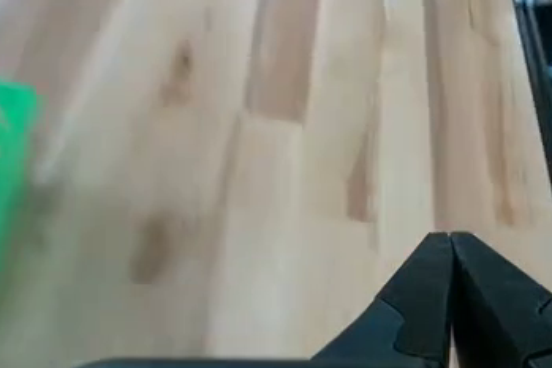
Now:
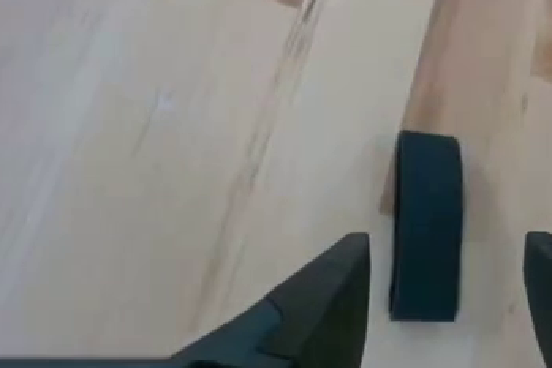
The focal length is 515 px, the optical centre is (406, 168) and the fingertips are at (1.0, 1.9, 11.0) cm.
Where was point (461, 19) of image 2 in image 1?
[450, 204]
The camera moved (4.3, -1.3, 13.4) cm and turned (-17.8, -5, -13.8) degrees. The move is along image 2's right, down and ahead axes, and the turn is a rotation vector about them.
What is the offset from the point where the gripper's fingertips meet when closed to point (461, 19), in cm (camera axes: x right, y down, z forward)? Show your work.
Same point in image 1: (450, 204)
Lens distortion: small
Corrected for the turn = (450, 204) rotated by (17.8, 5, 13.8) degrees = (507, 58)
Disparity in x = 507 - 461 = 46 px
Pixels from centre = 507 - 406 = 101 px
Depth = (focal length × move right - pixels from centre × move ahead) / disparity = (515 × 4.3 - 101 × 13.4) / 46 = (2214.5 - 1353.4) / 46 = 861.1 / 46 = 18.7 cm
Right of the camera = (x - centre x) × depth / focal length = (461 - 406) × 18.7 / 515 = 2.0 cm
Down from the camera = (y - centre y) × depth / focal length = (19 - 168) × 18.7 / 515 = -5.4 cm
From the fingertips = (right, down, depth) - fingertips = (2.0, -5.4, 18.7) - (1.0, 1.9, 11.0) = (1.0, -7.3, 7.7) cm
Would closing now pinch that exact spot? no
